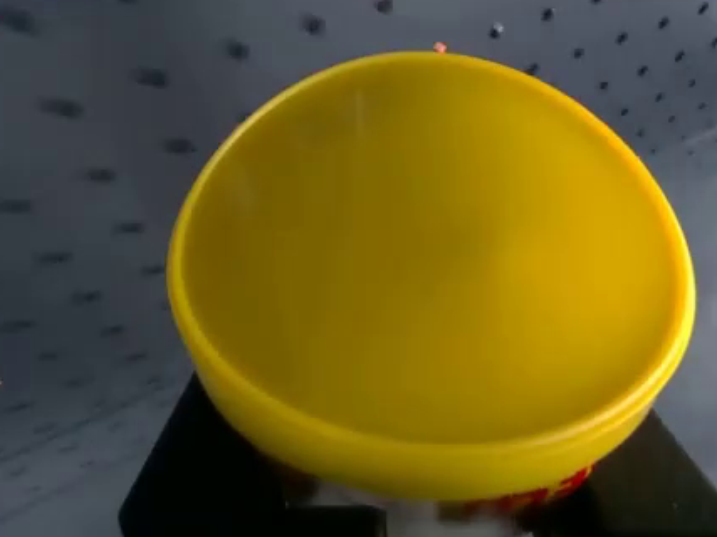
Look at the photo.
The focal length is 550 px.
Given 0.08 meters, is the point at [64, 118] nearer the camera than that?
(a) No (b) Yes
a
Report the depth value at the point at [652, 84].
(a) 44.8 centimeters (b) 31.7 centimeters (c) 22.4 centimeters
b
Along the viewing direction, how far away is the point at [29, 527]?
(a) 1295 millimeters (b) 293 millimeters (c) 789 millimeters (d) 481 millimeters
b
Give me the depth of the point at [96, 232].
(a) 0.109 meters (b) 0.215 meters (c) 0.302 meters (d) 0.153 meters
b
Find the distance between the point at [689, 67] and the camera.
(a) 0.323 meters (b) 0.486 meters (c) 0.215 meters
a
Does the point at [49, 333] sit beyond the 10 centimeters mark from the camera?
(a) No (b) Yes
b
